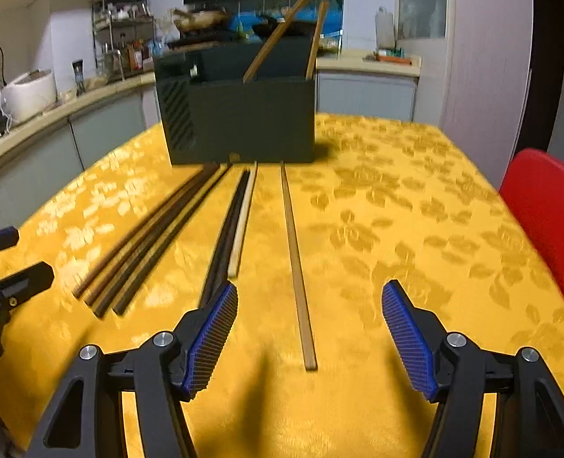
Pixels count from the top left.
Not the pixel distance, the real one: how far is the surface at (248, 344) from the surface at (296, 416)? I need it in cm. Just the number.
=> 5.3
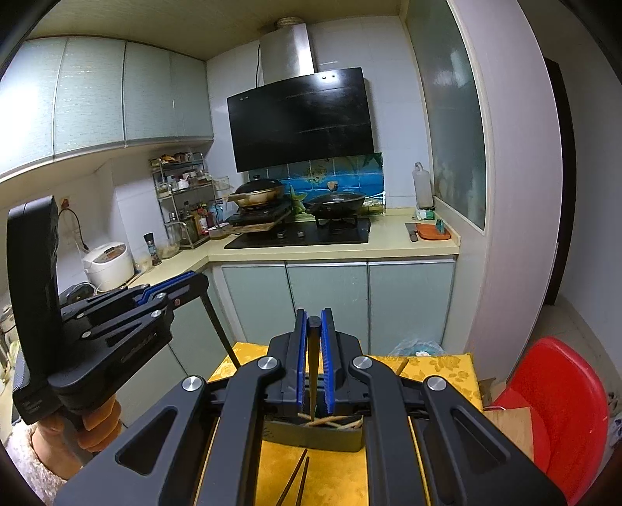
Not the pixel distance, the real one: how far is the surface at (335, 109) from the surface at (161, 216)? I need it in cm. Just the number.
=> 120.4
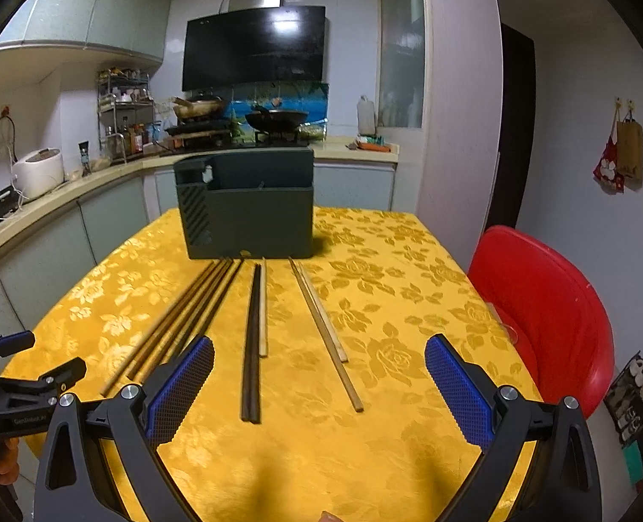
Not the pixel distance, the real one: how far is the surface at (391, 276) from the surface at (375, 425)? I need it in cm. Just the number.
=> 23.3
